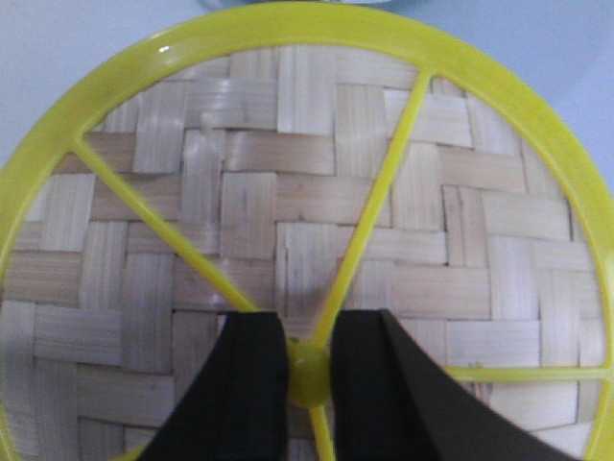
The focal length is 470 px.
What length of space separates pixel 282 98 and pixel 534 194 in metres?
0.089

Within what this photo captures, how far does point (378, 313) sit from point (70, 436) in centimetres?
9.2

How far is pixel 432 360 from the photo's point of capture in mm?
90

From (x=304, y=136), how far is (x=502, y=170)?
67mm

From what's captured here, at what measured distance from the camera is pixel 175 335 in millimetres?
132

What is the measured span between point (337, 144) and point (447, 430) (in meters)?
0.096

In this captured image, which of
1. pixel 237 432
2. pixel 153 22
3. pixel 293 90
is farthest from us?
pixel 153 22

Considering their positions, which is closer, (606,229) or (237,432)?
(237,432)

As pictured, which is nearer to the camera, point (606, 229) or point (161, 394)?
point (161, 394)

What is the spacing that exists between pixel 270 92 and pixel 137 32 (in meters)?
0.224

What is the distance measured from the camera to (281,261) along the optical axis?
0.138m

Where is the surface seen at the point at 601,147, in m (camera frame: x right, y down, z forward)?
(0.192, -0.046, 0.308)

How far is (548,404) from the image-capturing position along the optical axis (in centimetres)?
14.2

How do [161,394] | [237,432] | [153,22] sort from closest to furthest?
[237,432]
[161,394]
[153,22]

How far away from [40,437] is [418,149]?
0.459ft

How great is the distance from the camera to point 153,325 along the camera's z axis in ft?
0.433

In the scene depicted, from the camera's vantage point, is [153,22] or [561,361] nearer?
[561,361]

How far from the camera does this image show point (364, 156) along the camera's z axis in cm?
14.9

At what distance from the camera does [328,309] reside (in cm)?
13.6

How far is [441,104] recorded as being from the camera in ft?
0.525

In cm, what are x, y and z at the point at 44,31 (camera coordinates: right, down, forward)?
(-18.0, -13.0, 33.1)

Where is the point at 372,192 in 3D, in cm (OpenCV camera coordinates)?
(2.1, -0.8, 14.7)

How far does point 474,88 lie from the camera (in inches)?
6.38
